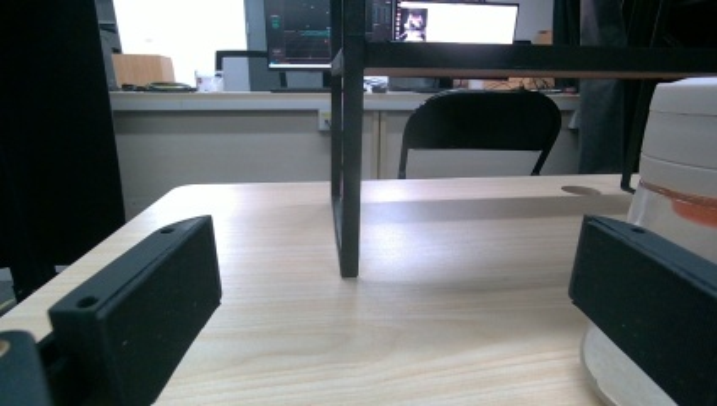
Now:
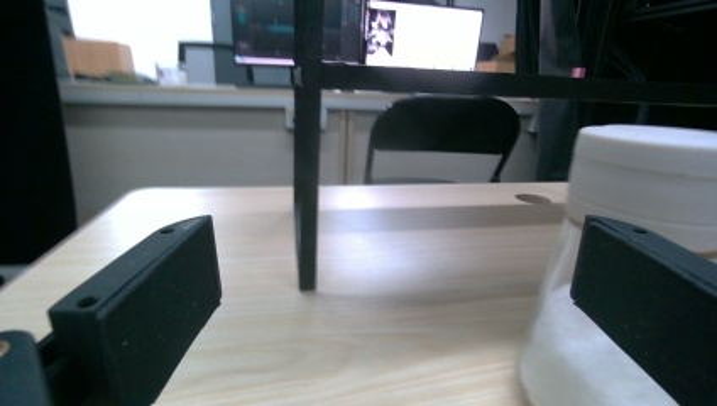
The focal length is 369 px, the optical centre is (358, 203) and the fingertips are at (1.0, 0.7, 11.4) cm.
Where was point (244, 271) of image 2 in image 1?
[284, 259]
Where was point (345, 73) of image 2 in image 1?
[388, 51]
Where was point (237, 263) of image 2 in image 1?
[277, 251]
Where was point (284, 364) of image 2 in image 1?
[330, 347]
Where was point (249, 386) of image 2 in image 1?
[293, 367]
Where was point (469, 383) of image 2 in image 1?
[527, 371]
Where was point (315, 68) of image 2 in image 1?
[357, 45]
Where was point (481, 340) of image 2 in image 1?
[536, 328]
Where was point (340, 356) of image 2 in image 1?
[387, 340]
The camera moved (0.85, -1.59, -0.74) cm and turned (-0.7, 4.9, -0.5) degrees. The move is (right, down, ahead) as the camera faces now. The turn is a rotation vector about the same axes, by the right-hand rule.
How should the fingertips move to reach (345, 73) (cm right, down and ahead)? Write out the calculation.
Same point in image 1: (388, 51)
Lens distortion: small
With the camera's turn undone = (388, 51) rotated by (0.7, -4.9, 0.5) degrees = (358, 46)
Disparity in y = 46 − 73 = -27 px
Pixels from centre = 46 − 203 = -157 px
Depth = (focal length × move down − pixels from centre × move ahead) ÷ disparity = (369 × (-1.59) − (-157) × (-0.74)) ÷ (-27) = (-586.71 − 116.18) ÷ (-27) = -702.89 ÷ (-27) = 26.0 cm
Right of the camera = (x − centre x) × depth ÷ focal length = (345 − 358) × 26.0 ÷ 369 = -0.9 cm
Down from the camera = (y − centre y) × depth ÷ focal length = (73 − 203) × 26.0 ÷ 369 = -9.2 cm
From the fingertips = (right, down, depth) − fingertips = (-0.9, -9.2, 26.0) − (1.0, 0.7, 11.4) = (-1.9, -9.9, 14.6) cm
Between the fingers? no
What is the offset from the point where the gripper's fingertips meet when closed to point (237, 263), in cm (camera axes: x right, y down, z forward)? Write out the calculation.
Same point in image 1: (277, 251)
Lens distortion: small
With the camera's turn undone = (277, 251) rotated by (0.7, -4.9, 0.5) degrees = (243, 247)
Disparity in y = 247 − 263 = -16 px
Pixels from centre = 247 − 203 = 44 px
Depth = (focal length × move down − pixels from centre × move ahead) ÷ disparity = (369 × (-1.59) − 44 × (-0.74)) ÷ (-16) = (-586.71 − (-32.56)) ÷ (-16) = -554.15 ÷ (-16) = 34.6 cm
Right of the camera = (x − centre x) × depth ÷ focal length = (237 − 358) × 34.6 ÷ 369 = -11.3 cm
Down from the camera = (y − centre y) × depth ÷ focal length = (263 − 203) × 34.6 ÷ 369 = 5.6 cm
From the fingertips = (right, down, depth) − fingertips = (-11.3, 5.6, 34.6) − (1.0, 0.7, 11.4) = (-12.3, 4.9, 23.2) cm
Between the fingers? no
